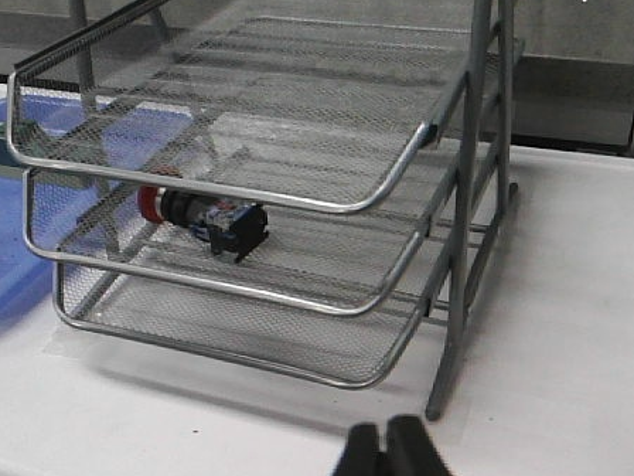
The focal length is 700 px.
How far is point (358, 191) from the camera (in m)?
0.350
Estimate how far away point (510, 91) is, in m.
0.499
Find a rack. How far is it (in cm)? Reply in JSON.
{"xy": [321, 91], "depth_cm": 45.6}
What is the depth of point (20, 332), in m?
0.524
